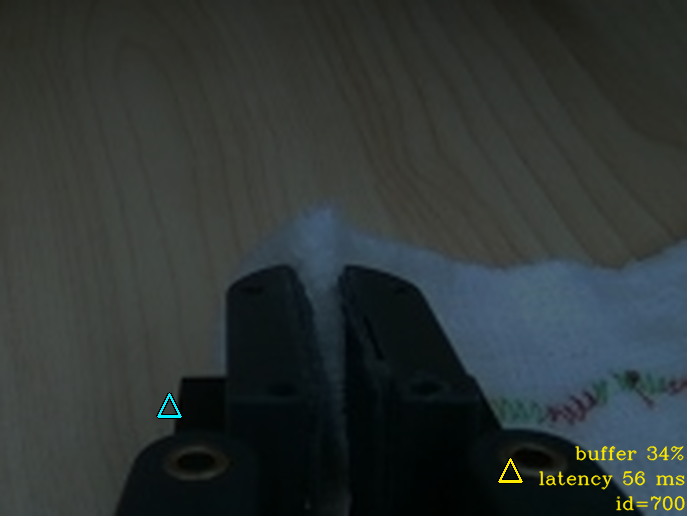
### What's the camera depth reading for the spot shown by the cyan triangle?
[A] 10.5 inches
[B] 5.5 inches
B

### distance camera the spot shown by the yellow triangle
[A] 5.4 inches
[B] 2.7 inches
B

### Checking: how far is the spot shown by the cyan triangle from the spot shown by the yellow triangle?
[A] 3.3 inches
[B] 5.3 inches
A

